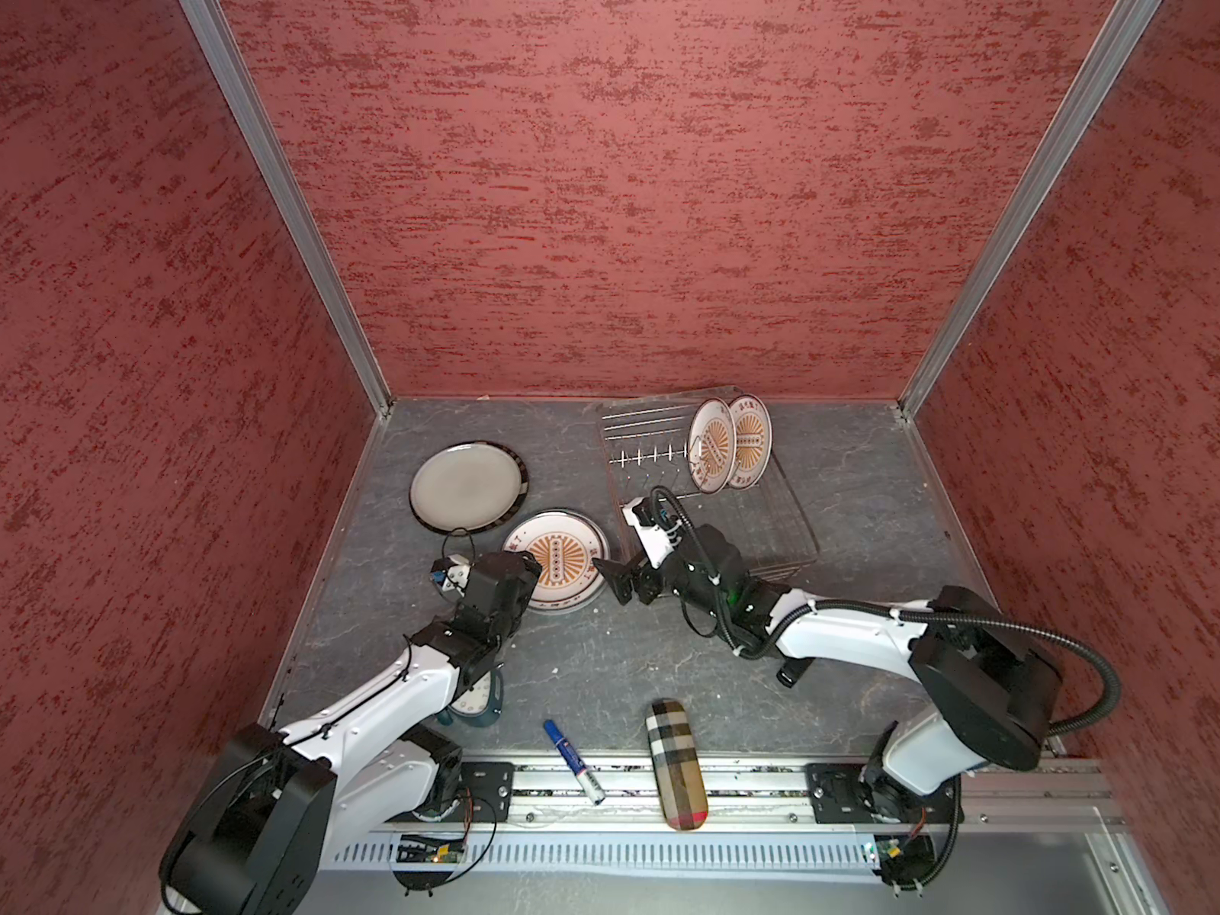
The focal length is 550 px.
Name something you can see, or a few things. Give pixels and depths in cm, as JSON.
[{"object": "dark rimmed cream plate", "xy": [462, 488], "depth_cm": 105.6}, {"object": "white grey line plate", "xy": [472, 486], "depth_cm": 105.7}]
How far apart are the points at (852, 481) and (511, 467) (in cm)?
68.5
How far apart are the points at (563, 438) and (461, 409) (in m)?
0.249
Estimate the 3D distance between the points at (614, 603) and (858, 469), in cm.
58.9
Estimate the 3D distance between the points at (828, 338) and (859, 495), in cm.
32.9
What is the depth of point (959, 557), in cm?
104.9
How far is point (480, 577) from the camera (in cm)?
66.6
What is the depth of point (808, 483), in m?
1.114
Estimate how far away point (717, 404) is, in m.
1.021
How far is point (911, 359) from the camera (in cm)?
120.5
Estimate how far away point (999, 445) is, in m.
1.003
